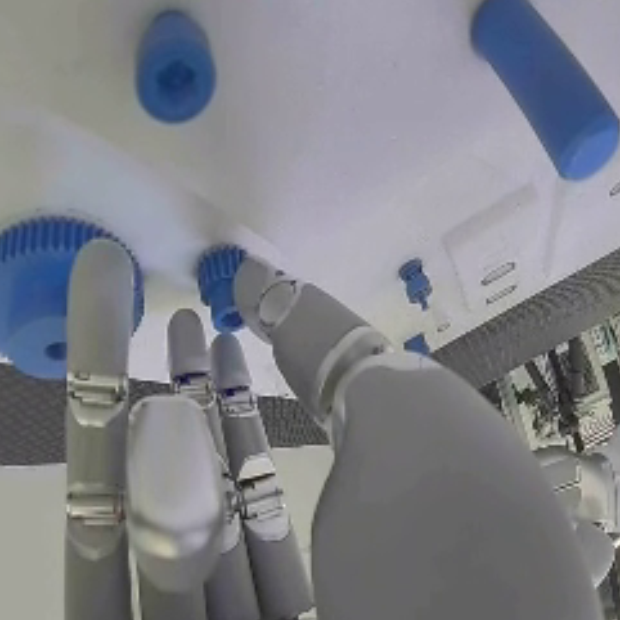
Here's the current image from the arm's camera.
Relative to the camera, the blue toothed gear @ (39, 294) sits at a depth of 3.3 inches.
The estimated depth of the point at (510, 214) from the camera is 6.4 inches.
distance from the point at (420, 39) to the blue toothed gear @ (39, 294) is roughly 4.5 inches
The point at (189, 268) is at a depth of 5.1 inches.
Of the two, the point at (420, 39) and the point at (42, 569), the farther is the point at (42, 569).
